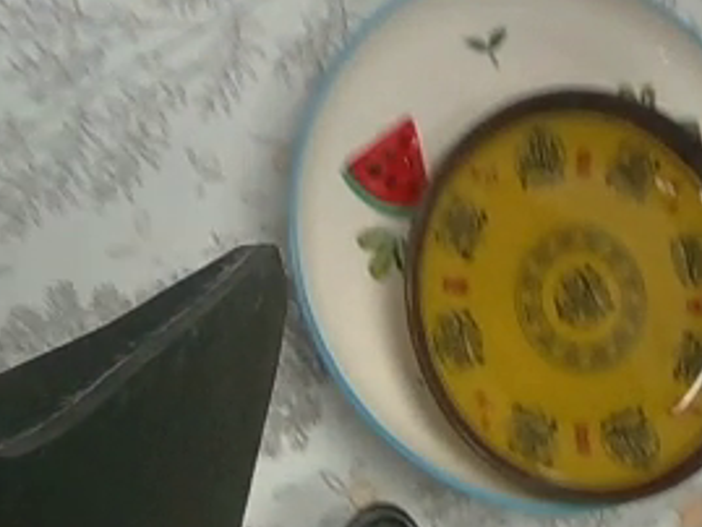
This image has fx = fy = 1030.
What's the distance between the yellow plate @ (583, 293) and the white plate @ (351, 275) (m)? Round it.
0.09
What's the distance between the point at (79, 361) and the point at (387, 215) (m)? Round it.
0.26
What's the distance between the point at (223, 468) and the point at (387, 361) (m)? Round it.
0.22
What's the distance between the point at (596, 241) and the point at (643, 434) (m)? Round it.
0.07
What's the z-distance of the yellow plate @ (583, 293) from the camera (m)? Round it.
0.38
